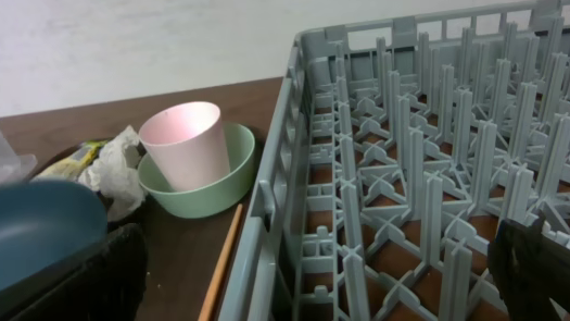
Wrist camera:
To drop the pink cup out of the shot soonest, which way should the camera pan, left or right? -> Right.
To nudge the pink cup with the gripper, which way should the gripper head, right or left, from the camera's view? -> Left.
If one sentence says the green bowl at (x=199, y=202) is not left of centre and another says the green bowl at (x=199, y=202) is not right of centre, which sentence is wrong, the second or the first? -> The first.
